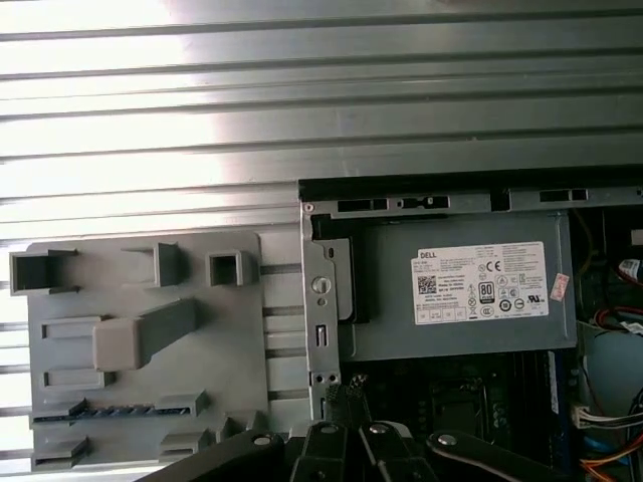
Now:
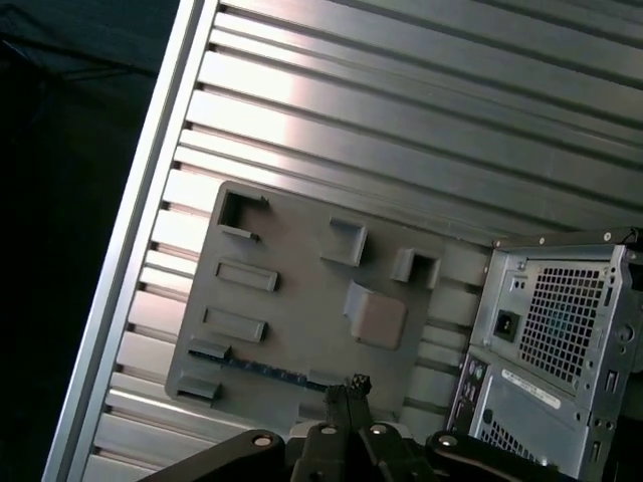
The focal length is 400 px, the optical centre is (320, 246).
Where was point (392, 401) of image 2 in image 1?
[254, 400]
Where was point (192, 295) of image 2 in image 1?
[32, 364]
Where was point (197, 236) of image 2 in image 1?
[23, 306]
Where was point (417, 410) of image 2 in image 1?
[289, 400]
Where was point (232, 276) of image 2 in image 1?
[60, 333]
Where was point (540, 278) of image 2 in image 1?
hidden
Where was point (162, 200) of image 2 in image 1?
out of view
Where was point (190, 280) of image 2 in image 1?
[29, 349]
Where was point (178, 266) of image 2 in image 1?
[13, 340]
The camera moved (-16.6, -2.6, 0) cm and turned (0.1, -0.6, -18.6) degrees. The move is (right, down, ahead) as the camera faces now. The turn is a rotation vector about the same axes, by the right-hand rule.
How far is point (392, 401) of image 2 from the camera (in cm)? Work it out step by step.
Same point in image 1: (254, 400)
Lens distortion: small
Corrected for the turn = (254, 400) rotated by (-0.1, 0.6, 18.6) degrees = (213, 372)
Shift in x = 213 - 392 = -179 px
Pixels from centre = 213 - 320 = -107 px
Depth = (focal length * move right - pixels from centre * move ahead) / shift = (400 * (-16.6) - (-107) * 0) / (-179) = (-6640 - 0) / (-179) = -6640 / (-179) = 37.1 cm
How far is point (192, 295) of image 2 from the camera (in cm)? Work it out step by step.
Same point in image 1: (32, 364)
Lens distortion: small
Corrected for the turn = (32, 364) rotated by (-0.1, 0.6, 18.6) degrees = (16, 267)
Shift in x = 16 - 192 = -176 px
Pixels from centre = 16 - 320 = -304 px
Depth = (focal length * move right - pixels from centre * move ahead) / shift = (400 * (-16.6) - (-304) * 0) / (-176) = (-6640 - 0) / (-176) = -6640 / (-176) = 37.7 cm
